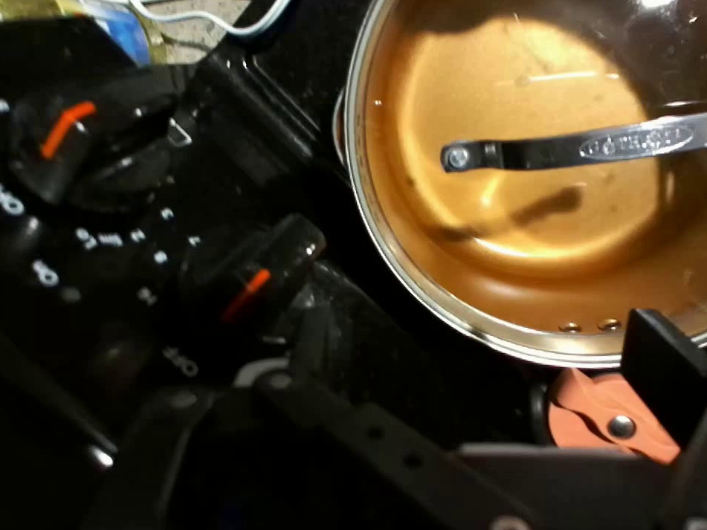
Checking: how far is the seal at (579, 413) from my camera right now? Roughly is fine. Write numbers in words.
twenty-six centimetres
Range to the point at (644, 318)? Roughly is fine. Write numbers in words.
fourteen centimetres
Give the depth of the point at (551, 362) relative to the camera. Roughly is fine. Write numbers in words.
twenty-five centimetres
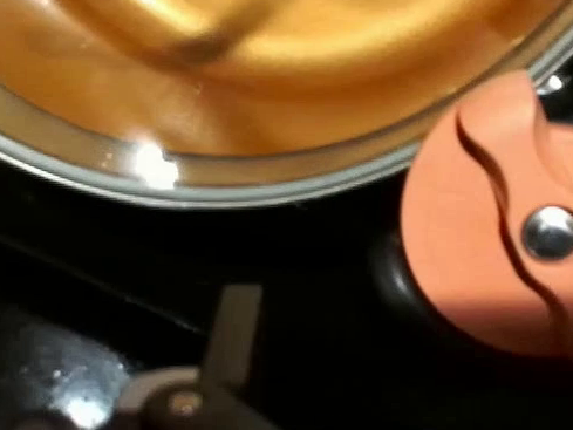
Checking: how far is the point at (380, 171) from my camera right now? Roughly is fine. Write numbers in words.
nineteen centimetres
Range to the orange-pink seal at (470, 261)? Roughly is fine. Write numbers in words.
eighteen centimetres
Give the depth of the point at (148, 130) relative to the camera. Roughly is fine. Write numbers in words.
twenty-five centimetres
